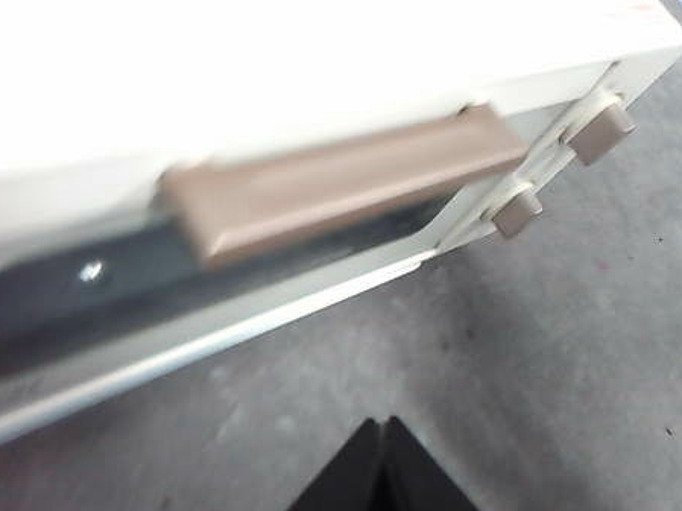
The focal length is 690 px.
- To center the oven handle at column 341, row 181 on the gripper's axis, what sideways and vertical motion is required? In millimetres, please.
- Left: 14 millimetres, then up: 23 millimetres
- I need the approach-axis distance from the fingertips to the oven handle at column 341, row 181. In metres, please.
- 0.098 metres
